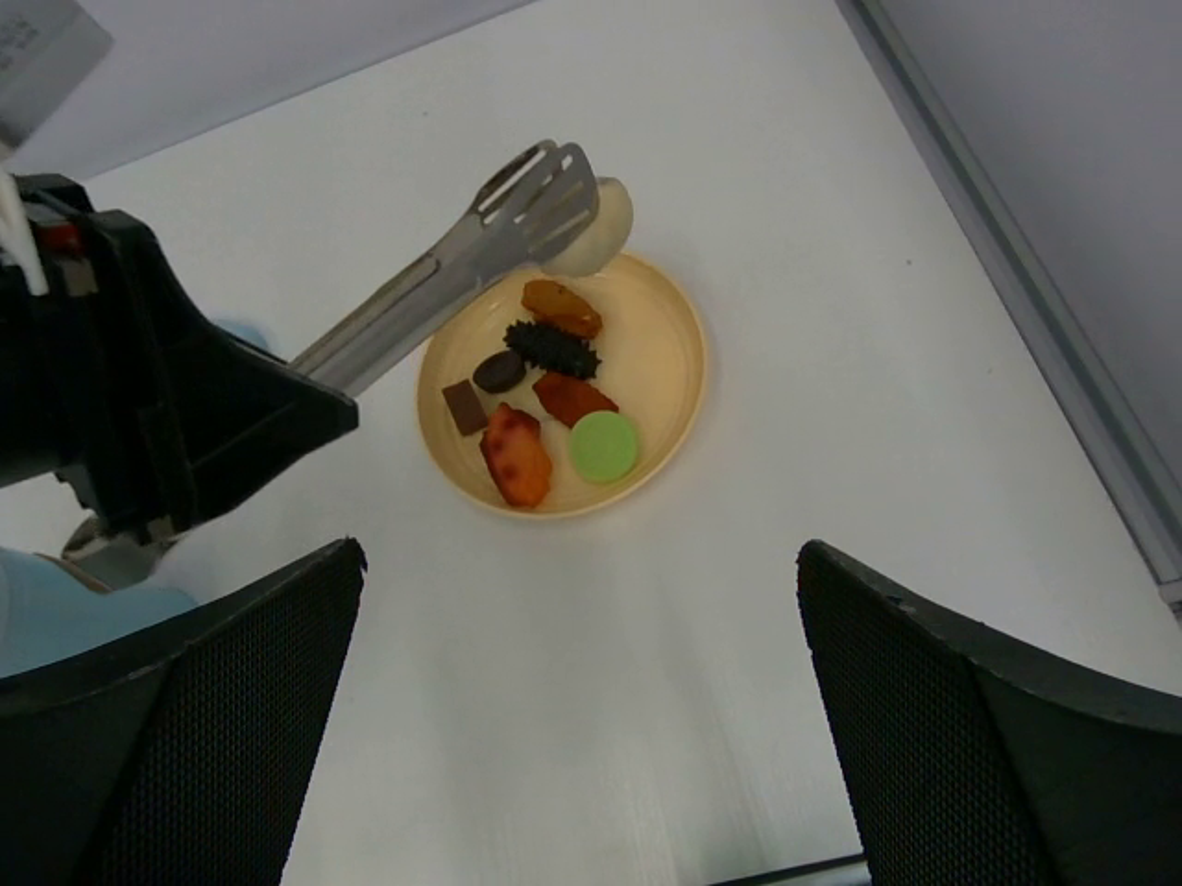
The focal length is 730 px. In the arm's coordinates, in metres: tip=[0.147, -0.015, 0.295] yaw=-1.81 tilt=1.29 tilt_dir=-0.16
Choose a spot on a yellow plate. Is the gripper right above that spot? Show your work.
Yellow plate: at (651, 346)
Going straight down, the gripper lands at: (704, 682)
Error right in the picture ≈ -0.023 m
Error up in the picture ≈ 0.216 m
Picture right, in the arm's axes = (cos(yaw), sin(yaw)) = (cos(-1.81), sin(-1.81)) = (-0.237, -0.972)
Picture up, in the arm's axes = (-sin(yaw), cos(yaw)) = (0.972, -0.237)
Move = error right × picture right + error up × picture up = -0.023 × (-0.237, -0.972) + 0.216 × (0.972, -0.237) = (0.215, -0.029) m
Goal = tip + move = (0.147, -0.015) + (0.215, -0.029) = (0.362, -0.044) m
Distance to move = √(0.215² + (-0.029)²) = 0.217 m
Lined up (within 0.02 m)? 0.217 ≥ 0.02, so no
